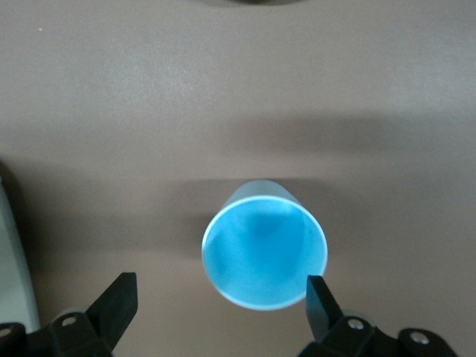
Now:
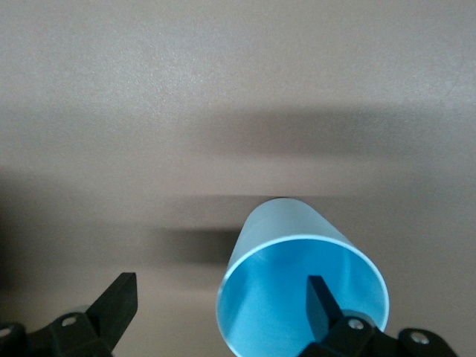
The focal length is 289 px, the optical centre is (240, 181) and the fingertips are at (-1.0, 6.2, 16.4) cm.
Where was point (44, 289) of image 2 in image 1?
[65, 270]
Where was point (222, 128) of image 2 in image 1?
[210, 125]
